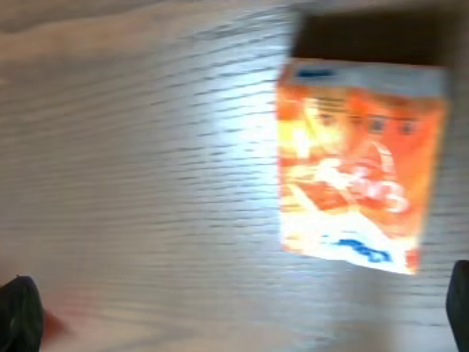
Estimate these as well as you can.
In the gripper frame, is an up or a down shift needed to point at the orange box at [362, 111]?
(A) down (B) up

B

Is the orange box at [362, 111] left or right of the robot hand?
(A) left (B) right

B

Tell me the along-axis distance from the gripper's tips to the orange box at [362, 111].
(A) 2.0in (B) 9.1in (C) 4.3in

A

